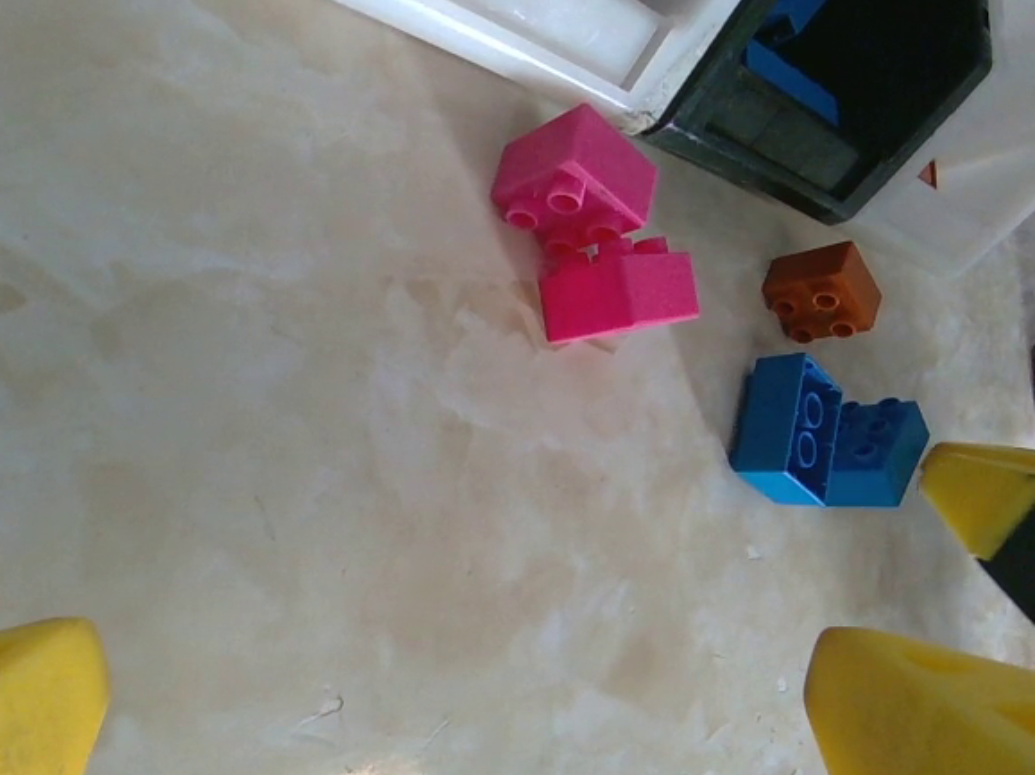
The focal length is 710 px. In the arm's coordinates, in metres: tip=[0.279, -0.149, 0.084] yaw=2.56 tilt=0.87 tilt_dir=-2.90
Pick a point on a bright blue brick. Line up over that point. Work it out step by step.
Bright blue brick: pixel (790, 414)
Where the gripper would land: (243, 601)
Gap right in the picture ≈ 0.188 m
Gap up in the picture ≈ 0.053 m
Picture right, in the arm's axes = (cos(yaw), sin(yaw)) = (cos(2.56), sin(2.56)) = (-0.836, 0.549)
Picture up, in the arm's axes = (-sin(yaw), cos(yaw)) = (-0.549, -0.836)
Move = gap right × picture right + gap up × picture up = 0.188 × (-0.836, 0.549) + 0.053 × (-0.549, -0.836) = (-0.186, 0.059) m
New position = tip + move = (0.279, -0.149) + (-0.186, 0.059) = (0.093, -0.090) m
Distance to move = √((-0.186)² + 0.059²) = 0.195 m
Lined up already (within 0.02 m)? 0.195 ≥ 0.02, so no
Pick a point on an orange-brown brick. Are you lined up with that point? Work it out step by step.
Orange-brown brick: pixel (822, 290)
Where the gripper would land: (243, 601)
Gap right in the picture ≈ 0.211 m
Gap up in the picture ≈ 0.102 m
Picture right, in the arm's axes = (cos(yaw), sin(yaw)) = (cos(2.56), sin(2.56)) = (-0.836, 0.549)
Picture up, in the arm's axes = (-sin(yaw), cos(yaw)) = (-0.549, -0.836)
Move = gap right × picture right + gap up × picture up = 0.211 × (-0.836, 0.549) + 0.102 × (-0.549, -0.836) = (-0.232, 0.031) m
New position = tip + move = (0.279, -0.149) + (-0.232, 0.031) = (0.047, -0.118) m
Distance to move = √((-0.232)² + 0.031²) = 0.234 m
Lined up (within 0.02 m)? 0.234 ≥ 0.02, so no
